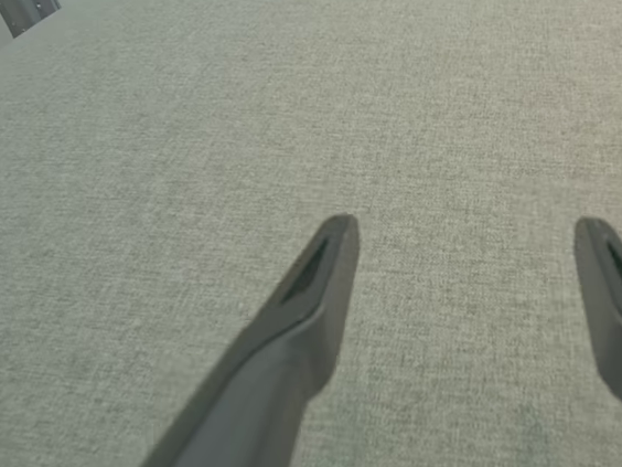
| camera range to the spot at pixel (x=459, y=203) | 18.8 centimeters. |
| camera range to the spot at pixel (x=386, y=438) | 14.5 centimeters. |
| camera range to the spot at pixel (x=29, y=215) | 23.5 centimeters. |
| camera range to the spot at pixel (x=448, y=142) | 21.0 centimeters. |
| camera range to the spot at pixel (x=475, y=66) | 24.4 centimeters. |
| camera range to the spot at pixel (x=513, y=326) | 15.4 centimeters. |
